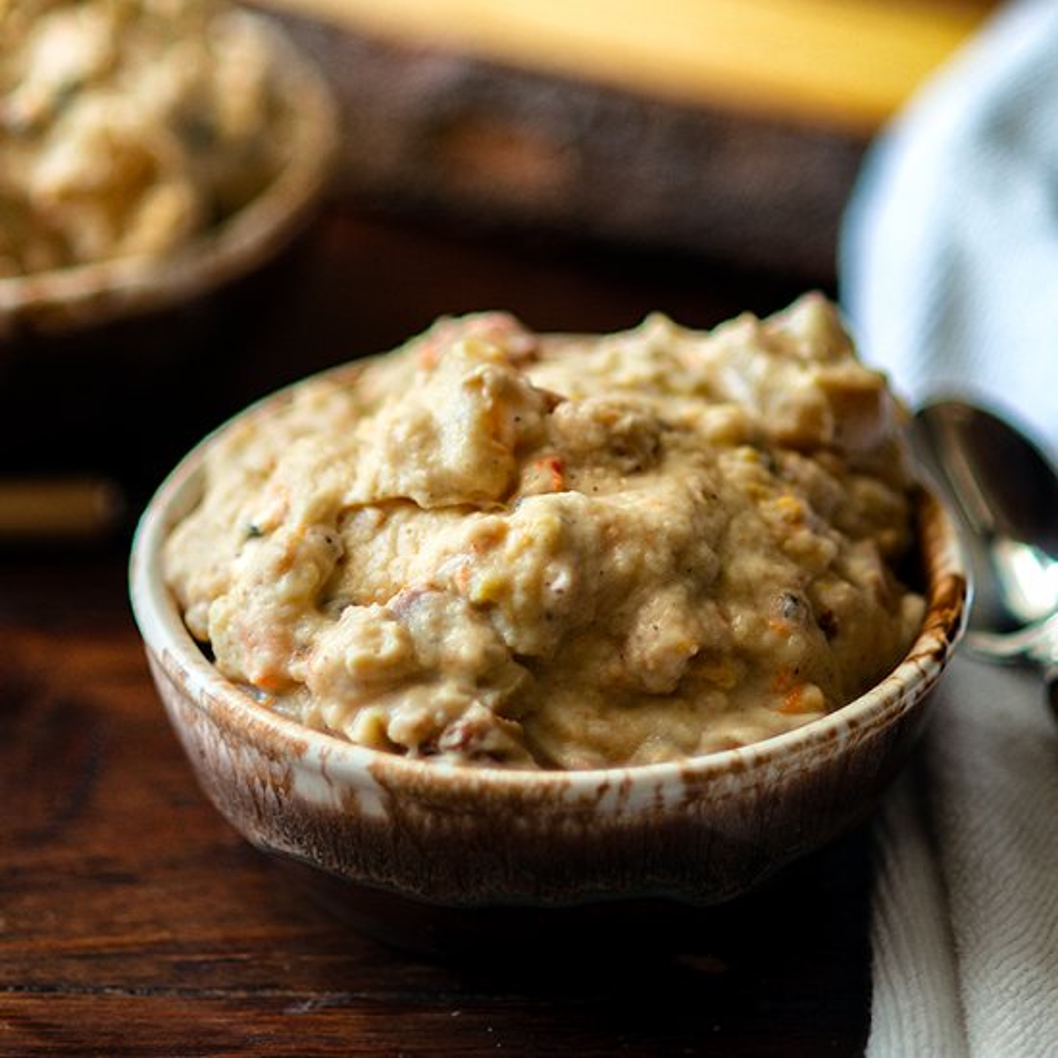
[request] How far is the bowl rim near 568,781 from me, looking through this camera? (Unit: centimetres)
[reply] 34.4 cm
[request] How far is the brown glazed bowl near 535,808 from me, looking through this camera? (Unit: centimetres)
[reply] 34.5 cm
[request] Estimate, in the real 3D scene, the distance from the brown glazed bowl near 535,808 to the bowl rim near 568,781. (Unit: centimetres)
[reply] 0.6 cm
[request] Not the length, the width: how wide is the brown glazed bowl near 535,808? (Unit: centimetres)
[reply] 10.1 cm
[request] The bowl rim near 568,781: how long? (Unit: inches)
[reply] 4.7 in
